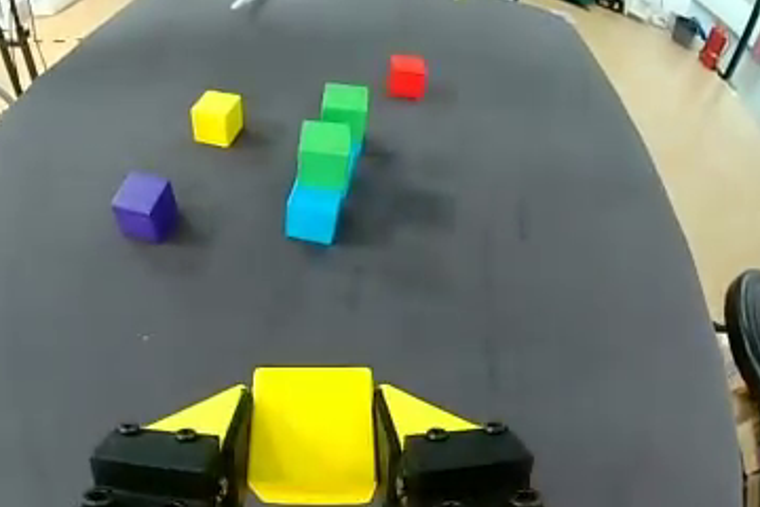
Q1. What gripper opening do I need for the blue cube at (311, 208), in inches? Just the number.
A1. 1.2

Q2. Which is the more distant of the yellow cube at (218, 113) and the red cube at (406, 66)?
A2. red cube

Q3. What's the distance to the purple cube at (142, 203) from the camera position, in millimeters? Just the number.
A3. 256

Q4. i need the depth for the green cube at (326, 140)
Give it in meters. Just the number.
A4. 0.259

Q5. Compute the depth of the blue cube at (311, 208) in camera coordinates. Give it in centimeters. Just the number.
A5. 27.0

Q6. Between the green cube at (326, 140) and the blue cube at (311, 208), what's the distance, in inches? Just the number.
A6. 1.6

